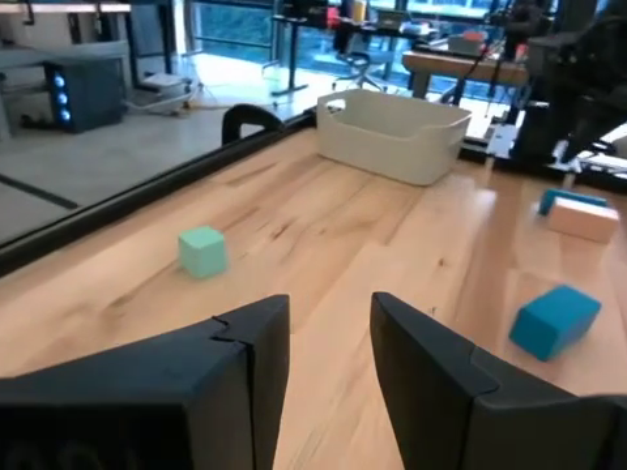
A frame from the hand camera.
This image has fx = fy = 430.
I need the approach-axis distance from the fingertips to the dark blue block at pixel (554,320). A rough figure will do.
Close to 15 cm.
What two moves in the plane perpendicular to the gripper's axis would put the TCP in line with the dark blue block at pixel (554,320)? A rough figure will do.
You'd move 17 cm right and 9 cm down.
